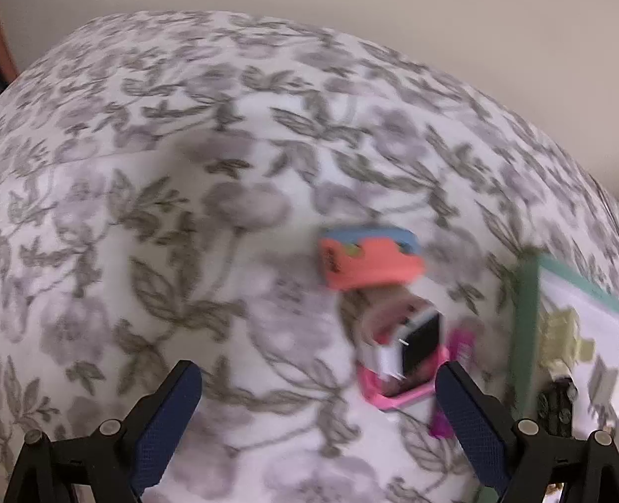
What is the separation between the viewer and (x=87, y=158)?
0.767ft

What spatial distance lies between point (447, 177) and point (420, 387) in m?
0.19

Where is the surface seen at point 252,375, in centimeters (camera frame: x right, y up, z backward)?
(-3.6, -7.7, -17.8)

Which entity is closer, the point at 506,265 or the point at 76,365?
the point at 76,365

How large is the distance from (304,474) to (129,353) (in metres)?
0.14

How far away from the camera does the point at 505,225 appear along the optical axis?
249mm

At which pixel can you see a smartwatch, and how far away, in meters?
(417, 345), 0.152 meters

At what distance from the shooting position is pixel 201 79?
0.29m

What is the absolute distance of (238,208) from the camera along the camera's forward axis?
0.23 metres

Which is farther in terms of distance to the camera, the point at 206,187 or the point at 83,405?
the point at 206,187

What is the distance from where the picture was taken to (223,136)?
252 millimetres

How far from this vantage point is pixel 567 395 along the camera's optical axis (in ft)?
0.51

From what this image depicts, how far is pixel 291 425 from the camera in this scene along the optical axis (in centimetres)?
16.8

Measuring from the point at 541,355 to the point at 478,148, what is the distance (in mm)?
221

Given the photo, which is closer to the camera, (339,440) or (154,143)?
(339,440)

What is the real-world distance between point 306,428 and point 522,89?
48.3cm

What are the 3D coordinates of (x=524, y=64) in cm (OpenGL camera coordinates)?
(28.8, 26.6, -28.1)

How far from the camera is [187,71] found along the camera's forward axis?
11.64 inches
